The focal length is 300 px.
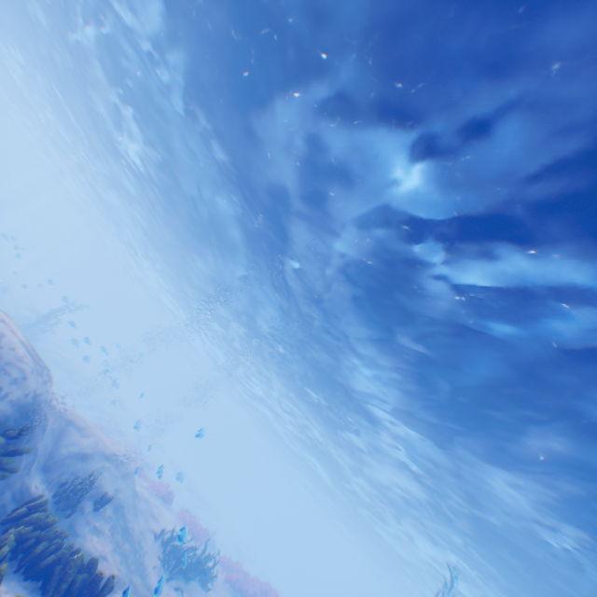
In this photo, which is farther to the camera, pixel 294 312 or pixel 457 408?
pixel 294 312

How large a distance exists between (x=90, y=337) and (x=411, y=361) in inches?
3184

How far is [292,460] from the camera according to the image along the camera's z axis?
157 feet

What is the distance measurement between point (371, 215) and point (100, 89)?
20.1m

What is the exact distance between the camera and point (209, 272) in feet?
78.9

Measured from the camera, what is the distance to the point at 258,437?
61.2 metres

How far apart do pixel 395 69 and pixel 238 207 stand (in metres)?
9.86

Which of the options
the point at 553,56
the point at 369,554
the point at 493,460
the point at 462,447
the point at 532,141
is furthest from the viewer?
the point at 369,554

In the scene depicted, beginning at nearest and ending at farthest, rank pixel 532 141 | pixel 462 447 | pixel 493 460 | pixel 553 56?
pixel 553 56 → pixel 532 141 → pixel 493 460 → pixel 462 447

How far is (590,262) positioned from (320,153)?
7.55 metres

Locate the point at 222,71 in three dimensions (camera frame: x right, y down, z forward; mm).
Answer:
(-2706, -8085, 10625)

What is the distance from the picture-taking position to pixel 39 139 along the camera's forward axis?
1673 inches

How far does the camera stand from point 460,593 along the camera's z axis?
2605cm

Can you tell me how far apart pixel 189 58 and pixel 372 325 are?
12792mm

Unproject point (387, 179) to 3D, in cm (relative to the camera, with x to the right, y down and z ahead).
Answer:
(255, -341, 855)

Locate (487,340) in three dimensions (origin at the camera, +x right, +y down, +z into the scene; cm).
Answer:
(589, 132, 930)

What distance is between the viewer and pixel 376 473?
23.5 m

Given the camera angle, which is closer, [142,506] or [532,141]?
[532,141]

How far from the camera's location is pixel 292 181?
11.3 metres

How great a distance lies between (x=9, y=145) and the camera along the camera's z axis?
74938mm

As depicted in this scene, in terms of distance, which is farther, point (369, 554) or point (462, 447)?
point (369, 554)

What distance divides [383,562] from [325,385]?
40023 mm

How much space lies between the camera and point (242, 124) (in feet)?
37.7
